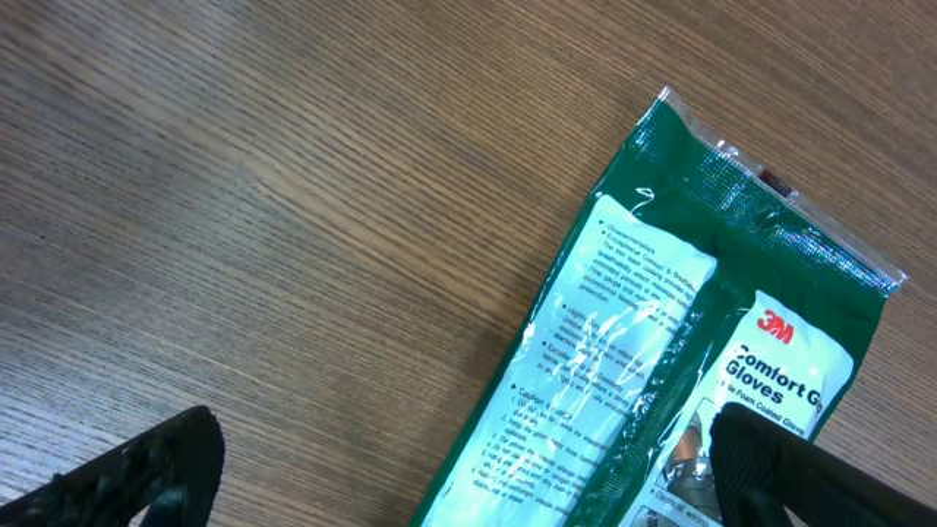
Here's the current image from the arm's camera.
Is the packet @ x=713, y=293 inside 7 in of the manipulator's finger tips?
yes
